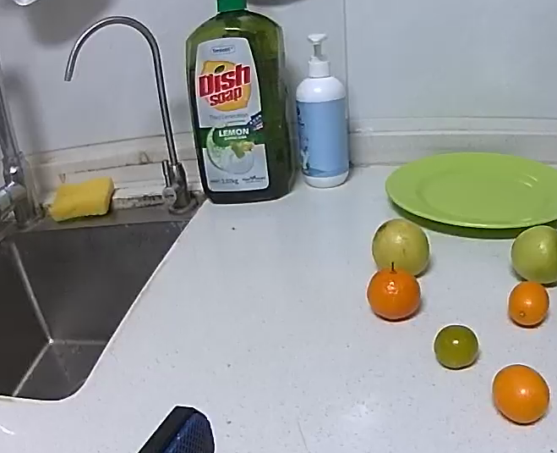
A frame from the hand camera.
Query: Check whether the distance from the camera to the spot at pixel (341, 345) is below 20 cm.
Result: No.
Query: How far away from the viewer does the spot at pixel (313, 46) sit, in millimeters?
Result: The spot at pixel (313, 46) lies at roughly 589 mm from the camera.
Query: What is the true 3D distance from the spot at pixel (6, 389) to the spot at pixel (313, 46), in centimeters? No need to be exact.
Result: The vector from the spot at pixel (6, 389) to the spot at pixel (313, 46) has a length of 63 cm.
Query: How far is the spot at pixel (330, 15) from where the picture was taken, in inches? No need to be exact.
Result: In camera coordinates, the spot at pixel (330, 15) has a depth of 25 in.
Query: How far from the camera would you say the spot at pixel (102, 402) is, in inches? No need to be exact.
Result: The camera sees the spot at pixel (102, 402) at a depth of 14 in.
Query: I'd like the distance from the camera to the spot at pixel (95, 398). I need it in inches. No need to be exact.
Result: Along the camera's viewing axis, the spot at pixel (95, 398) is 14 in out.
